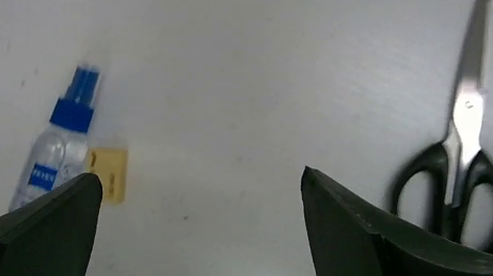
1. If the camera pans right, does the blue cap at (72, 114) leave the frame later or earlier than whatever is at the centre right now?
earlier
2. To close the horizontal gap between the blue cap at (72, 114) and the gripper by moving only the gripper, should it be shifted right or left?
left
